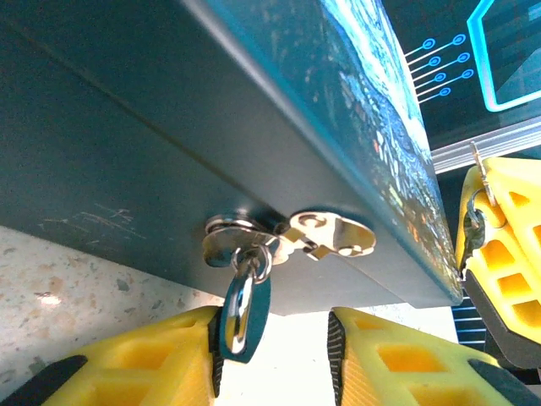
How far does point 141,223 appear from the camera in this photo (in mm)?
72

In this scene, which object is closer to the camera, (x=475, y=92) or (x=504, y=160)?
(x=504, y=160)

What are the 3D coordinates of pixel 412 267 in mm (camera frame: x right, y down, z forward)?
(37, 17, 86)

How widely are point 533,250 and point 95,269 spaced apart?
13.4 cm

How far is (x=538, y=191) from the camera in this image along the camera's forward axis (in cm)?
10.3

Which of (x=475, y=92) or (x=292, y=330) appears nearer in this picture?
(x=292, y=330)

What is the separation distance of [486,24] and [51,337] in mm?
617

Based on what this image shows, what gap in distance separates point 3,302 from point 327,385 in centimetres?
14.8

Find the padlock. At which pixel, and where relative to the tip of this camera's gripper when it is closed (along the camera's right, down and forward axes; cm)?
(329, 236), offset (1.1, -2.7, -2.4)

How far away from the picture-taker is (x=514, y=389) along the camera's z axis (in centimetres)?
5.3

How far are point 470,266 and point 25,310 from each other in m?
0.138

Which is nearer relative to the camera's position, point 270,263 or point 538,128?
point 270,263

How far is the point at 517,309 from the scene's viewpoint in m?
0.117

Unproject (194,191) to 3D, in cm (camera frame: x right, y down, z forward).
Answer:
(-1.4, -0.2, 6.1)

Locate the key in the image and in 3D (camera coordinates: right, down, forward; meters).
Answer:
(229, 244), at (-0.009, 0.009, 0.072)

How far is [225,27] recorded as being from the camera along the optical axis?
3.7 cm

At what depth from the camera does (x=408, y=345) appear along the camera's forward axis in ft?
0.224

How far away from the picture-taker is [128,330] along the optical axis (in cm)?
9.0

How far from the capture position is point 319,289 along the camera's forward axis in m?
0.111

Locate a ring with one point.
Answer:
(243, 299)
